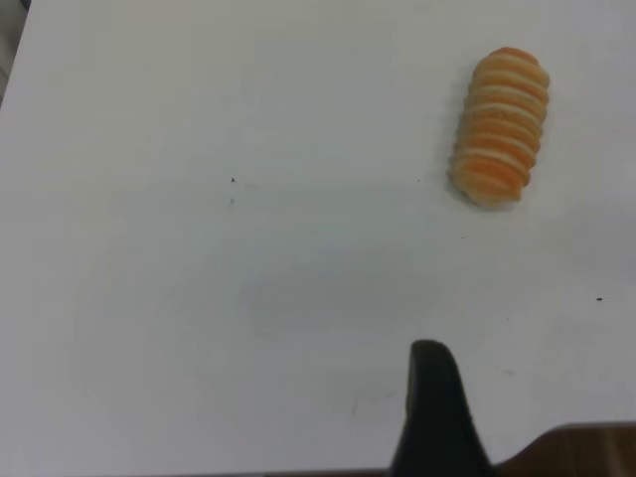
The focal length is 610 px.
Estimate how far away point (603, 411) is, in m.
0.410
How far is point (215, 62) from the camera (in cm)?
56.1
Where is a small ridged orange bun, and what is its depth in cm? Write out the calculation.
Position in the image: (507, 101)
Edge pixels: (462, 119), (541, 136)
Apparent span = √((541 − 462)² + (136 − 119)²) = 81 px
Actual span ≈ 6.2 cm
Depth = focal length × actual span / apparent span = 610 × 6.2 / 81 = 46.7 cm
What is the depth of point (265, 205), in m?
0.492
